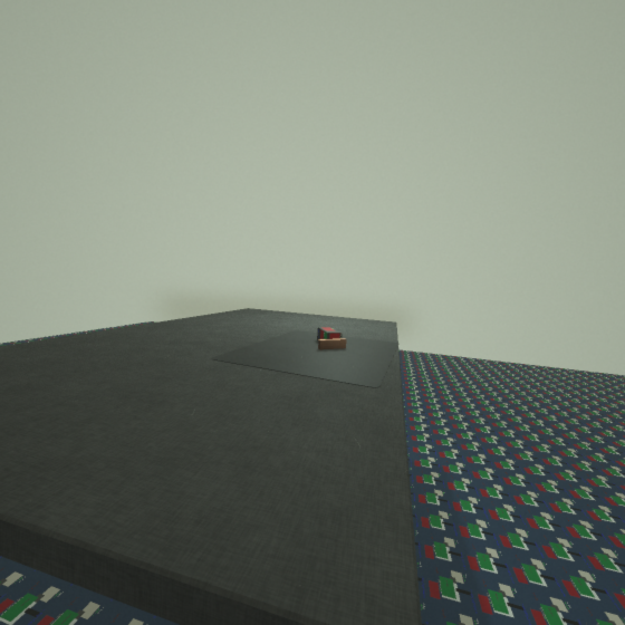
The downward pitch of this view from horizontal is 6 deg.
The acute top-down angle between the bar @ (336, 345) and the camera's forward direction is 61 deg.
